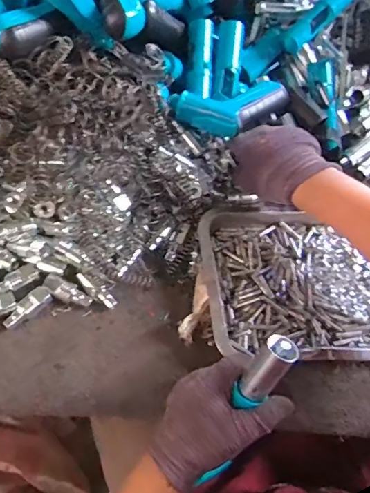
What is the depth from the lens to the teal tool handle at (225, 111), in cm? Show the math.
Edge pixels: (174, 115), (289, 100)
Real size parallel to the image plane ≈ 13.8 cm
Size in pixels = √((289 - 174)² + (115 - 100)²) = 116 px
Focal length ≈ 450 px
Distance from the camera = focal length · real size / size in pixels = 450 · 13.8 / 116 = 53.5 cm
